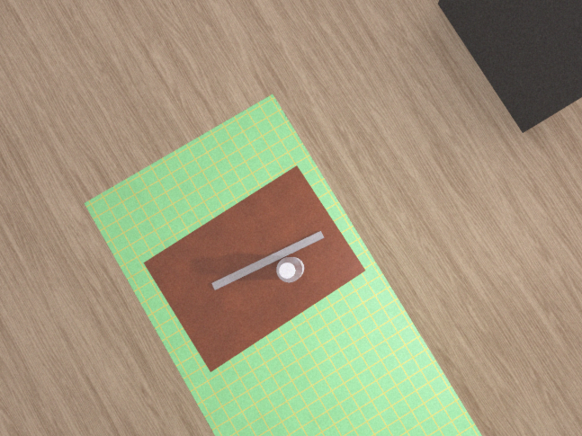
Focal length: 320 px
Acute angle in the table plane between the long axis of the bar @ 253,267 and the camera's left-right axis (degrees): 25 deg
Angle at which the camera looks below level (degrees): 81 deg
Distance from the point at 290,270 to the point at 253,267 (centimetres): 17.9cm
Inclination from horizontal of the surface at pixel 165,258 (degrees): 0 deg
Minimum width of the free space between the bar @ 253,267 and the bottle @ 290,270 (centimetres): 0.7cm
